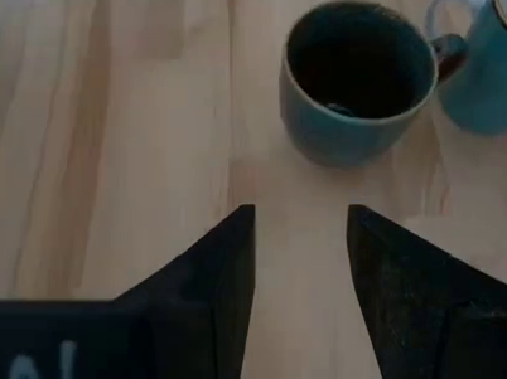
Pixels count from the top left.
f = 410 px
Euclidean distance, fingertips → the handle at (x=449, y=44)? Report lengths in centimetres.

22.9 centimetres.

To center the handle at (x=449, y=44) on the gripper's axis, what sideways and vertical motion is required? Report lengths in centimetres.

Right: 11.3 centimetres, then up: 3.2 centimetres.

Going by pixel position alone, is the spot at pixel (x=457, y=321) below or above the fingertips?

Below.

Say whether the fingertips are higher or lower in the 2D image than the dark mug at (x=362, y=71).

Lower.

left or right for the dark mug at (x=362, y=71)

Right.

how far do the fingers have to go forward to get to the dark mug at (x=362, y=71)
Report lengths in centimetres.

22.9 centimetres.

